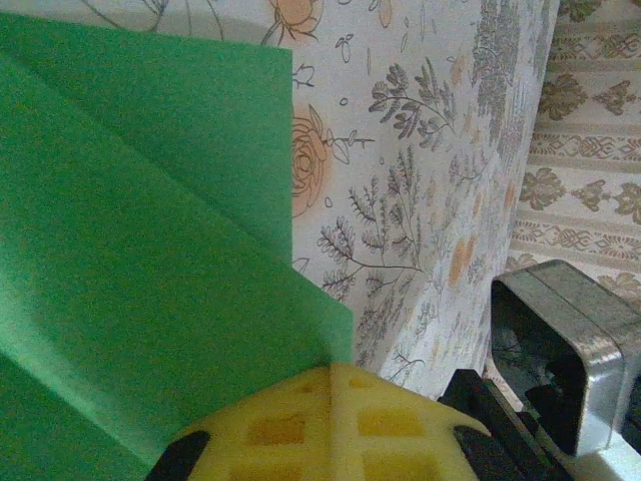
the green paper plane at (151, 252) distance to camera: 6 centimeters
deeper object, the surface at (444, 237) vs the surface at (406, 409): the surface at (444, 237)
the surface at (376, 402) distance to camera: 7 centimeters
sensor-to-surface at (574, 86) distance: 58 centimeters
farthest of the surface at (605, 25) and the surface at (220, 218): the surface at (605, 25)
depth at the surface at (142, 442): 6 centimeters
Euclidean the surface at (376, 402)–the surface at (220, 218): 4 centimeters
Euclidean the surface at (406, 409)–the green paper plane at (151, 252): 5 centimeters
